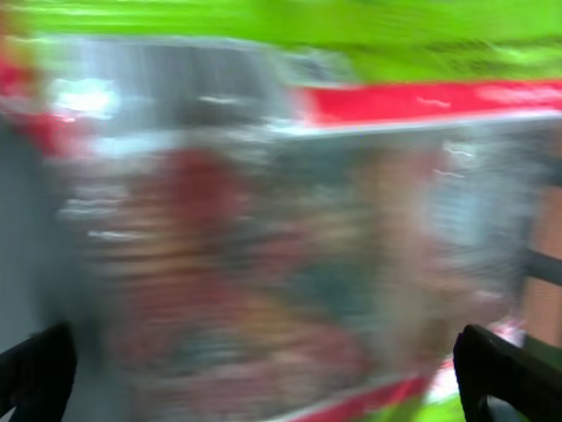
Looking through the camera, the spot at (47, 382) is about 8.2 cm away.
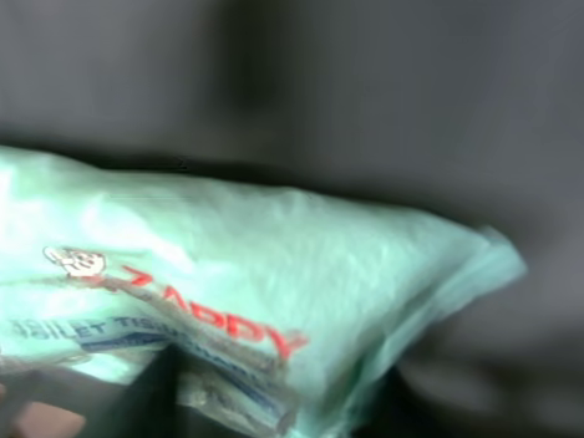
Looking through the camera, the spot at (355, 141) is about 8.2 cm away.
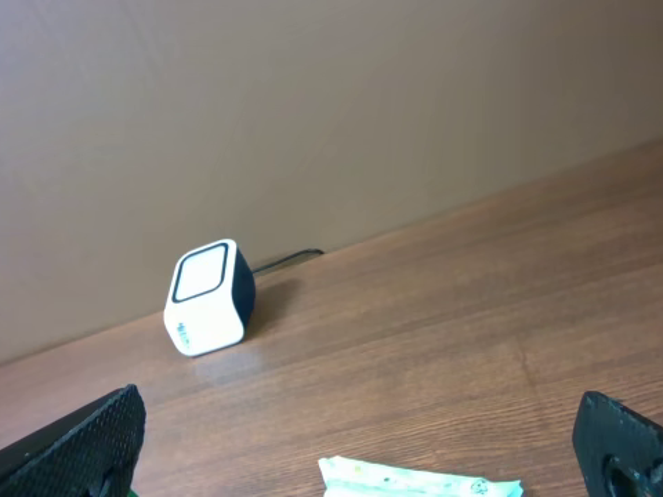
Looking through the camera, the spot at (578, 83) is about 51.8 cm away.
